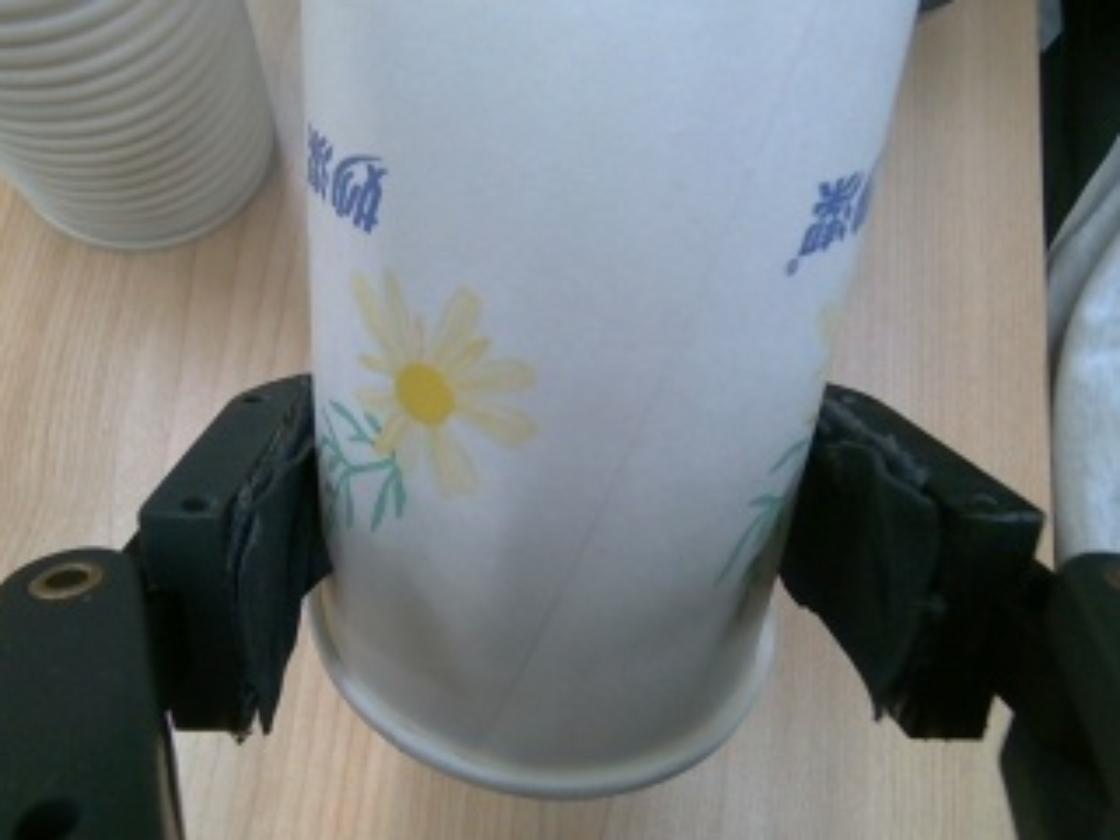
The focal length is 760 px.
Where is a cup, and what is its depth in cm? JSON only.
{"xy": [589, 166], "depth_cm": 5.7}
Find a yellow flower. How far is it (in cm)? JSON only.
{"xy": [446, 383], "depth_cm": 6.9}
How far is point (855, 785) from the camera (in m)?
0.191
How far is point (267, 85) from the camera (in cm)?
22.3
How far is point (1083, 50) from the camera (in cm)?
28.0
